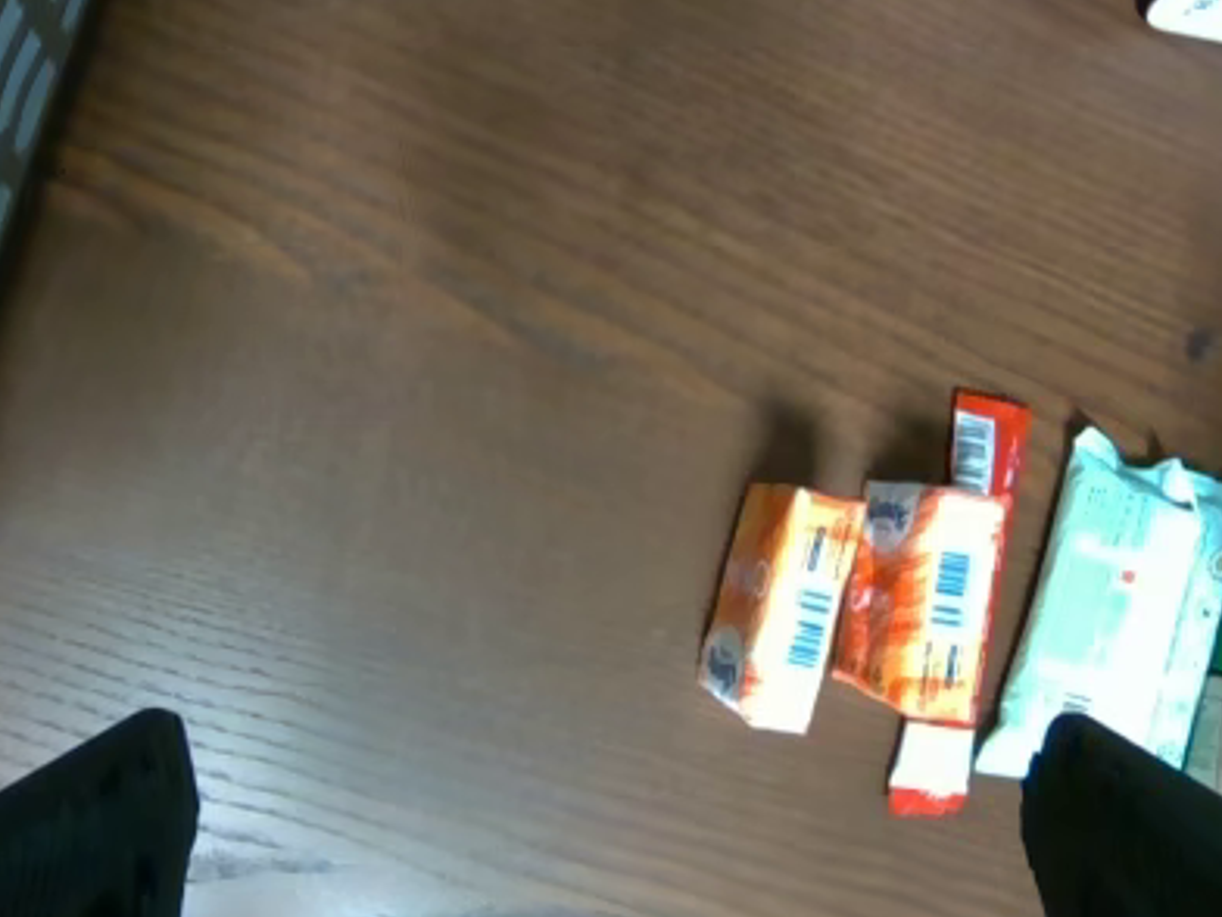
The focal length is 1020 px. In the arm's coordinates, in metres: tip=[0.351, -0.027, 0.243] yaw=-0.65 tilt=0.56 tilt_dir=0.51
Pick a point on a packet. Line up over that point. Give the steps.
Packet: pixel (765, 653)
Where the gripper would land: (414, 547)
Offset right in the picture ~ 0.104 m
Offset up in the picture ~ -0.029 m
Picture right, in the arm's axes = (cos(yaw), sin(yaw)) = (cos(-0.65), sin(-0.65)) = (0.796, -0.605)
Picture up, in the arm's axes = (-sin(yaw), cos(yaw)) = (0.605, 0.796)
Move = offset right * picture right + offset up * picture up = 0.104 * (0.796, -0.605) + (-0.029) * (0.605, 0.796) = (0.065, -0.086) m
Goal = tip + move = (0.351, -0.027) + (0.065, -0.086) = (0.416, -0.113) m
Distance to move = sqrt(0.065**2 + (-0.086)**2) = 0.108 m
Lined up to begin with (within 0.02 m)? 0.108 >= 0.02, so no
